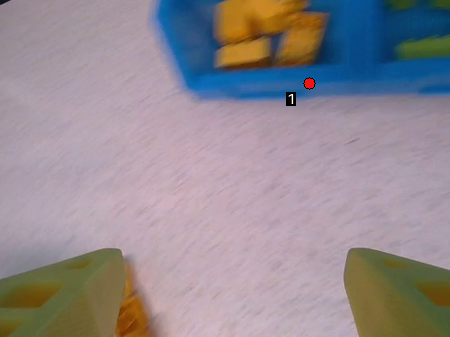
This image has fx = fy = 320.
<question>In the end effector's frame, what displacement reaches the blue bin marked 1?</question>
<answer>Right 62 millimeters, then up 6 millimeters, then forward 182 millimeters</answer>
